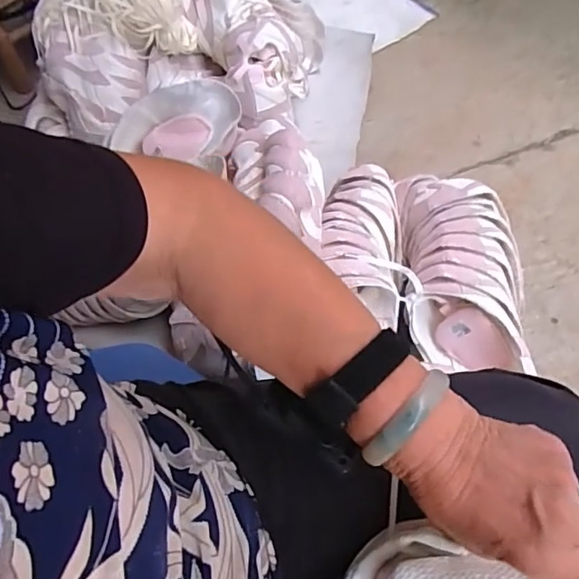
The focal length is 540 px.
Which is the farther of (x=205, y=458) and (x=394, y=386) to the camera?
(x=205, y=458)

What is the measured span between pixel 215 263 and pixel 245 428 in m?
0.164

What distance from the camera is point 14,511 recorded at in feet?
0.630

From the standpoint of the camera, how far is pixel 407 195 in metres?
0.934

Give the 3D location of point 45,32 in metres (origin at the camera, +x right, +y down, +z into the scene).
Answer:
(-0.491, -0.515, 1.066)

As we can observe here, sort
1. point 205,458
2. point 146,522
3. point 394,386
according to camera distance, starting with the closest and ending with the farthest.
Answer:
1. point 146,522
2. point 394,386
3. point 205,458

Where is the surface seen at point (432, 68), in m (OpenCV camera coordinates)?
(0.334, -0.520, 1.296)

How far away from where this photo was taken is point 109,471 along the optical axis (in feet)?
0.734

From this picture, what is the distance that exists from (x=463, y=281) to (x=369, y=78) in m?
0.683

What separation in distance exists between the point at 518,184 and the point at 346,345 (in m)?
0.891

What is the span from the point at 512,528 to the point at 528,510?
0.012m

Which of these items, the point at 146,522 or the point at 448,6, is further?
the point at 448,6

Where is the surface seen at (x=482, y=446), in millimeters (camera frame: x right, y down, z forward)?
(105, 86, 301)

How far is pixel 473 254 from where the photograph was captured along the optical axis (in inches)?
31.46

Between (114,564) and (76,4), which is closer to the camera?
(114,564)

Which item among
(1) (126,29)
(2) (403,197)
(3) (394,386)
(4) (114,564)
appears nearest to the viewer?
(4) (114,564)

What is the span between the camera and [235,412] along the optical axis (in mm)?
424

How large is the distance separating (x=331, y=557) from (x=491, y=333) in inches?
18.33

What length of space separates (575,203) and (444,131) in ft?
0.953

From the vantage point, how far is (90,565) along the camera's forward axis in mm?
207

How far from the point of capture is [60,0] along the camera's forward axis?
1.026 meters

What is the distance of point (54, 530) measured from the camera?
200 mm

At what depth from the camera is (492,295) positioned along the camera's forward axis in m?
0.770
